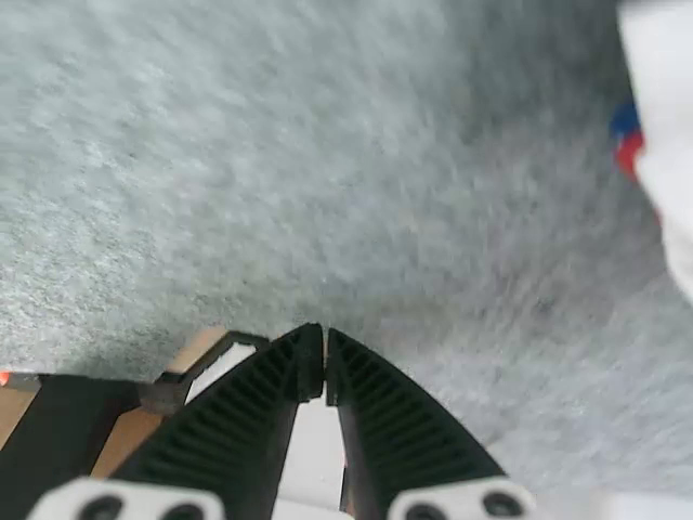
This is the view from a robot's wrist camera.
est. distance the spot at pixel x=83, y=348 to the white shirt @ x=662, y=129: 25.4 centimetres
closest to lens, the white shirt @ x=662, y=129 or the spot at pixel x=39, y=163: the white shirt @ x=662, y=129
more distant of the spot at pixel x=83, y=348 / the spot at pixel x=316, y=134: the spot at pixel x=83, y=348
true distance the spot at pixel x=89, y=139 to the spot at pixel x=39, y=163: 2.5 centimetres
